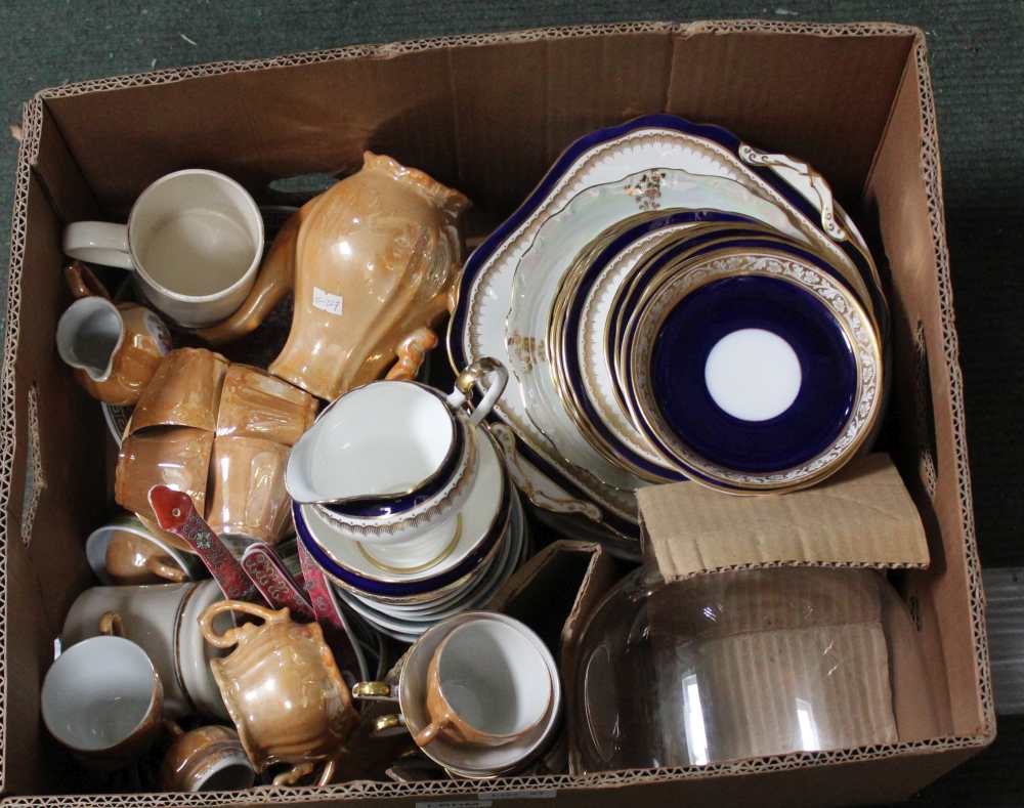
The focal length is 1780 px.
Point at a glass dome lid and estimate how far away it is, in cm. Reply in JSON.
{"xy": [737, 666], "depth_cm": 98.1}
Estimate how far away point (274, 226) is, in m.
1.105
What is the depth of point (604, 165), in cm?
105.0
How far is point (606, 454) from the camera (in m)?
0.999
